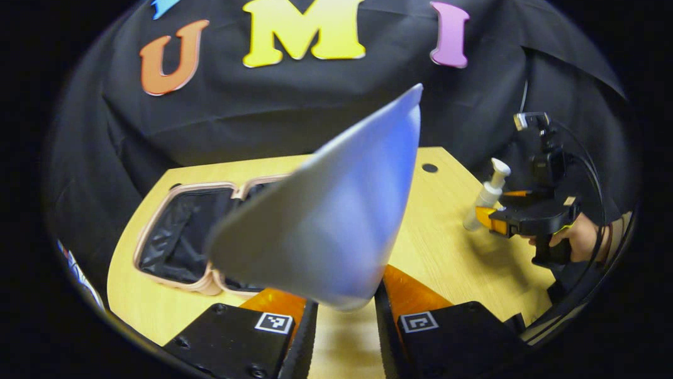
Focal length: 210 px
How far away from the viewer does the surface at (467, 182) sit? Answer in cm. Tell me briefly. The distance between the lens and the surface at (467, 182) is 50.5 centimetres.
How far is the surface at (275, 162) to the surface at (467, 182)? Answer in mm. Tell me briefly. Taking depth into account, the surface at (275, 162) and the surface at (467, 182) are 599 millimetres apart.
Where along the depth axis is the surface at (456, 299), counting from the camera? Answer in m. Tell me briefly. Seen from the camera, the surface at (456, 299) lies at a depth of 0.256 metres.
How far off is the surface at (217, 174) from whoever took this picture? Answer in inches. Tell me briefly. The camera sees the surface at (217, 174) at a depth of 22.4 inches.
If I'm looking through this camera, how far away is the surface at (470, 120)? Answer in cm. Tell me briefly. Along the camera's viewing axis, the surface at (470, 120) is 57.8 centimetres out.
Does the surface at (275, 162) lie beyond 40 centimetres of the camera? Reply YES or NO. YES
